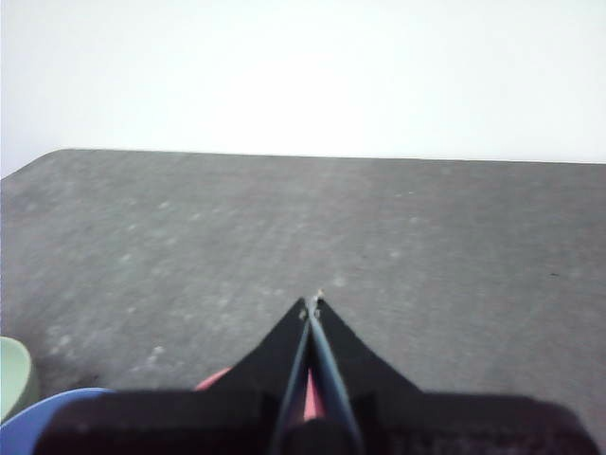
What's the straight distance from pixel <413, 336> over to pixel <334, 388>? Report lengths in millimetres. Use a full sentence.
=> The estimated distance from pixel <334, 388> to pixel <413, 336> is 388 mm.
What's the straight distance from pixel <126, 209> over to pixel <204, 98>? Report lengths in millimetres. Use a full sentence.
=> The estimated distance from pixel <204, 98> to pixel <126, 209> is 259 mm.
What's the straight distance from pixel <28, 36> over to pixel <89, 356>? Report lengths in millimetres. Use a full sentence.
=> The estimated distance from pixel <89, 356> to pixel <28, 36> is 707 mm.
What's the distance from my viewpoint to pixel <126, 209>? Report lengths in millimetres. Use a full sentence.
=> From the look of it, pixel <126, 209> is 732 mm from the camera.
